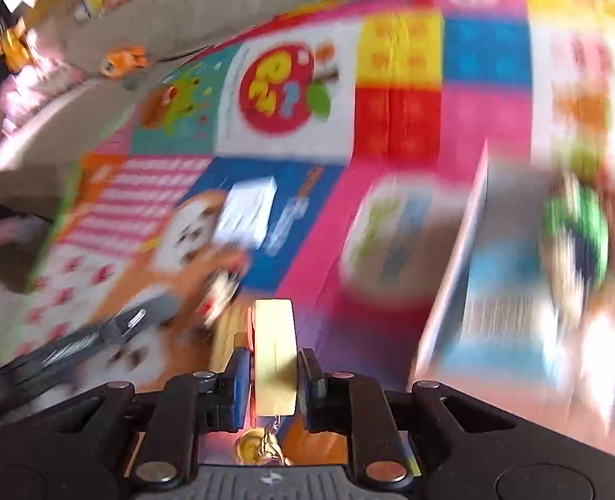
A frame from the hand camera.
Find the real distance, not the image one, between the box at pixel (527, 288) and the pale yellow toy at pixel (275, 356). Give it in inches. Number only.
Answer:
6.4
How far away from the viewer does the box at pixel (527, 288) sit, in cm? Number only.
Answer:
20.2
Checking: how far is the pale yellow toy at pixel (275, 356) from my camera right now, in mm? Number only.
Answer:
122
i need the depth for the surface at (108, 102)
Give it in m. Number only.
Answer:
1.148
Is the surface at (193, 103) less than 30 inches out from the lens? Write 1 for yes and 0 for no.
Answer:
1
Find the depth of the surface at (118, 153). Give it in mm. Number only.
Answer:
606
